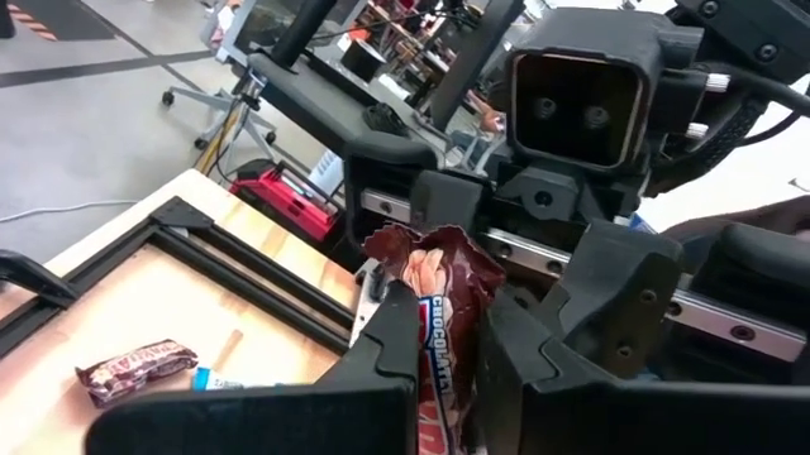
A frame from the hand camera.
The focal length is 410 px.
> Can you estimate how wide the brown candy bar located at (x=119, y=374) actually is?
33 millimeters
> Estimate the distance between the camera and the brown candy bar located at (x=119, y=374).
348 millimeters
